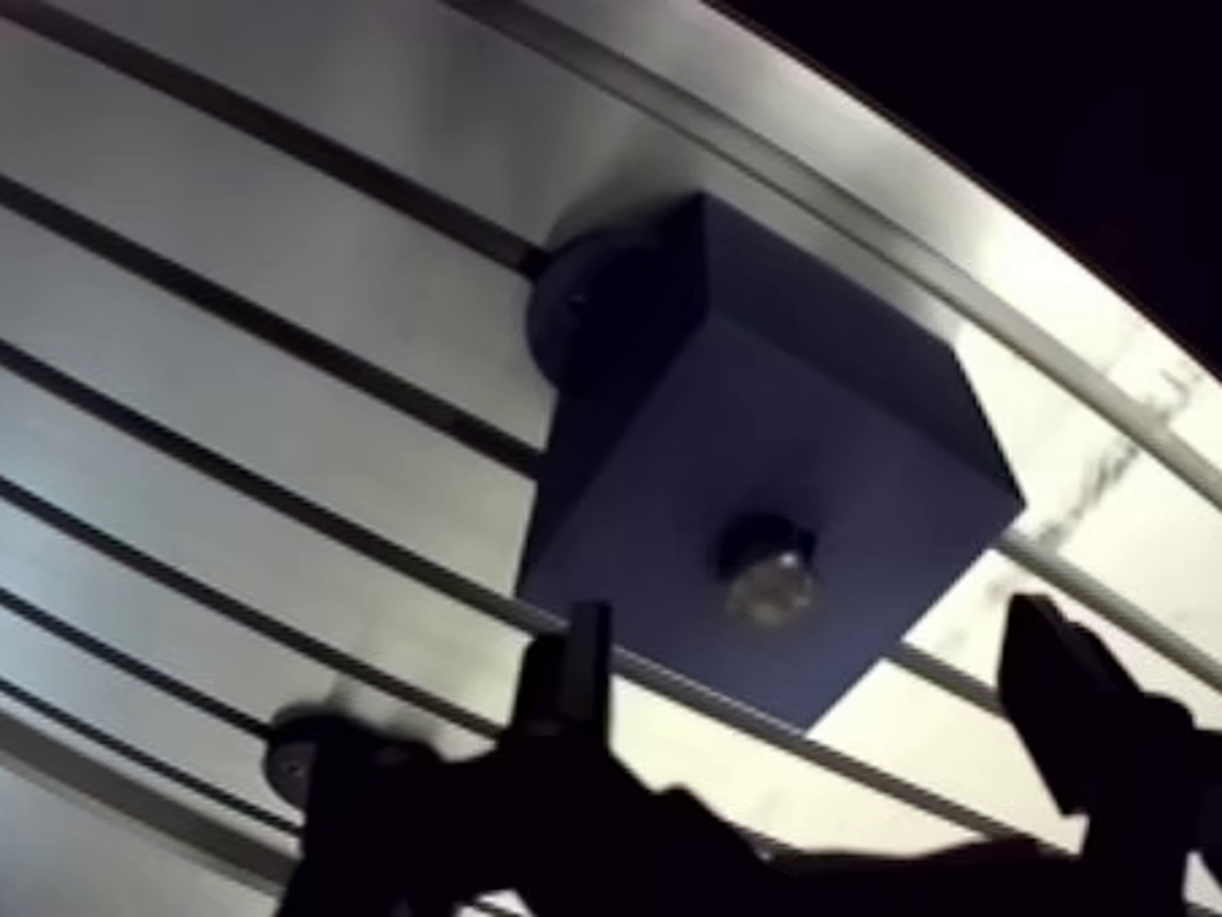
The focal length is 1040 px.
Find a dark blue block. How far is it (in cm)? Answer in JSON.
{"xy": [766, 401], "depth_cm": 18.3}
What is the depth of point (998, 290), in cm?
23.9
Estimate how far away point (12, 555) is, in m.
0.31
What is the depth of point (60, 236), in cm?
24.1
